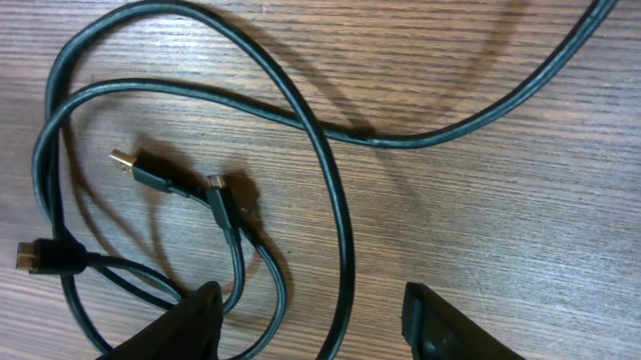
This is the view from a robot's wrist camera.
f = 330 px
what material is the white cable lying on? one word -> Wood, though the cable is black, not white.
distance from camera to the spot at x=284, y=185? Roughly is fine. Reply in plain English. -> I'd estimate 157 millimetres.
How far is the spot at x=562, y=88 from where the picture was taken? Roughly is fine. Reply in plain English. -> I'd say 120 millimetres.
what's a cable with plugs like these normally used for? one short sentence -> It's normally used to connect electronic devices for charging or data transfer.
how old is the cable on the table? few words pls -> Can't tell from the photo.
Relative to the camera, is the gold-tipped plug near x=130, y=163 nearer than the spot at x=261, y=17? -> No
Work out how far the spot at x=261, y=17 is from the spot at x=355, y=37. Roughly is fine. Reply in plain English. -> ~38 millimetres
